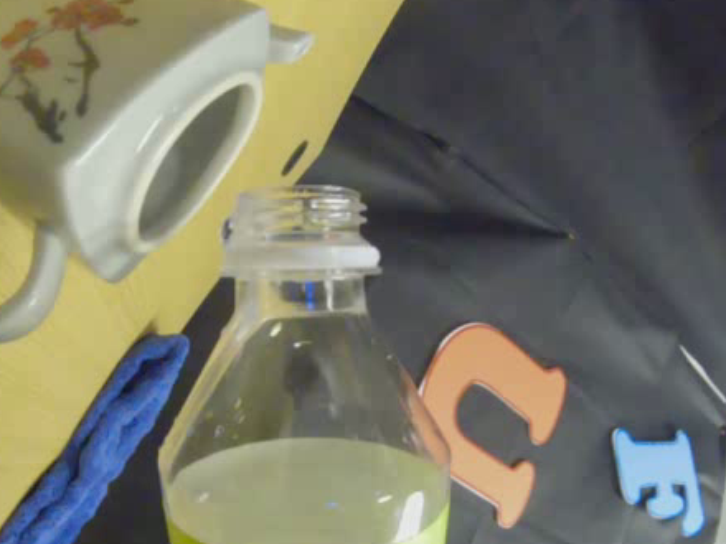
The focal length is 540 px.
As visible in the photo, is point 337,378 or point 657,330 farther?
point 657,330

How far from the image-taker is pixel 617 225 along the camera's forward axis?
3.816ft

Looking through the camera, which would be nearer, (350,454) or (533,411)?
(350,454)

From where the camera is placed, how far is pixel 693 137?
0.967m

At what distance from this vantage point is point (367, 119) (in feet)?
3.627

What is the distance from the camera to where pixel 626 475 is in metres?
1.004

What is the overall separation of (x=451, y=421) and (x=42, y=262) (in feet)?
2.626

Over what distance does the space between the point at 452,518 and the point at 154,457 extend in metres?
0.463

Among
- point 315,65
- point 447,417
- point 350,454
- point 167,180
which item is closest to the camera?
point 350,454

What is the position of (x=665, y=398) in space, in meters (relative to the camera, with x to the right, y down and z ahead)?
(0.820, 0.344, 1.226)

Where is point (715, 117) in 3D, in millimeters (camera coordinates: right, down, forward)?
(747, -409, 912)

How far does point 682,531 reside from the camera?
1.054m

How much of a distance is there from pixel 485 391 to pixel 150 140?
868mm

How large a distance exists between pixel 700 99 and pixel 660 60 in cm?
13.2

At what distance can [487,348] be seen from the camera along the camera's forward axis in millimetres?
934

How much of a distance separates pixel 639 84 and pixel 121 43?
43.22 inches

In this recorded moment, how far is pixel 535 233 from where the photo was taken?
1.192 meters

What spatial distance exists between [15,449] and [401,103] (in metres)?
1.014

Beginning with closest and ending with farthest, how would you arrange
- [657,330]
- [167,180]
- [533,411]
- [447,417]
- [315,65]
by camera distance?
[167,180] < [315,65] < [447,417] < [533,411] < [657,330]

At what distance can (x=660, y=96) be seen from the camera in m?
0.923

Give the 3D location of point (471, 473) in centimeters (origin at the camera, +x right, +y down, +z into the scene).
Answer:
(18.0, 36.1, 78.5)

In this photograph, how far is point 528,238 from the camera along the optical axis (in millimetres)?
1167

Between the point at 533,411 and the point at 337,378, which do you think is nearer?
the point at 337,378
